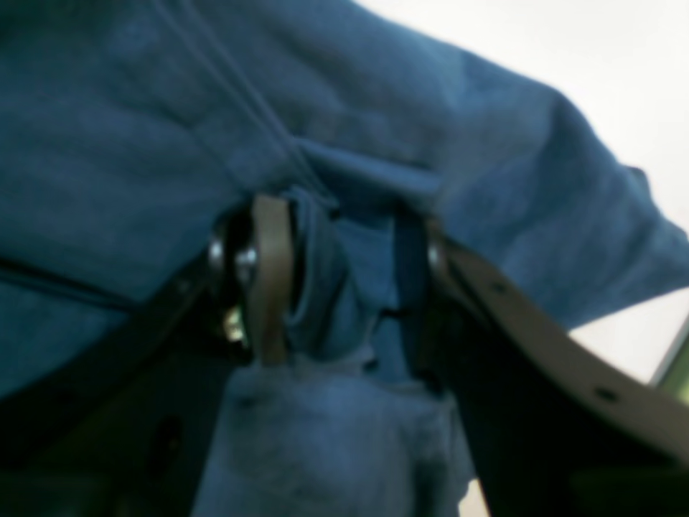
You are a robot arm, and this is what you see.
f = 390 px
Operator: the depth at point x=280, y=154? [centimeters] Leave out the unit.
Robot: 10.4
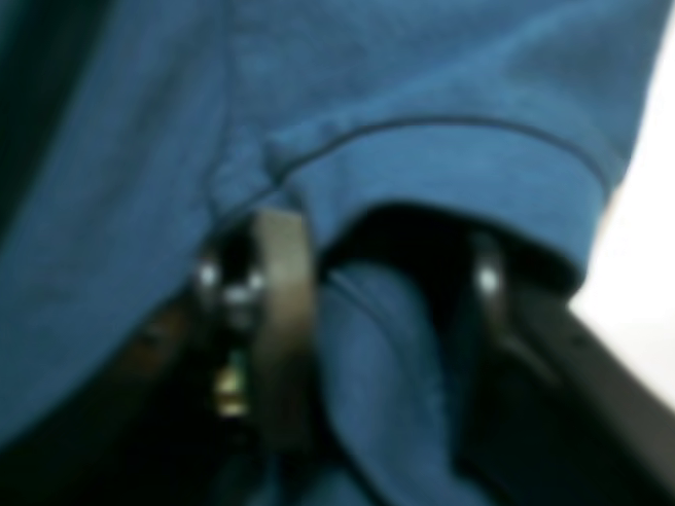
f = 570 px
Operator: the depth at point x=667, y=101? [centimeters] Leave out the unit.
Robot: 12.0
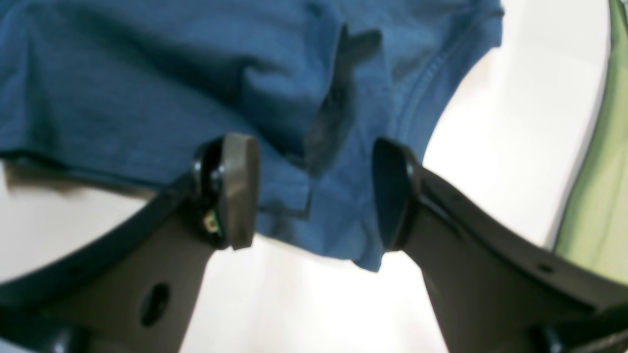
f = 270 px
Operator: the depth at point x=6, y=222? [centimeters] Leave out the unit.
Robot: 12.4
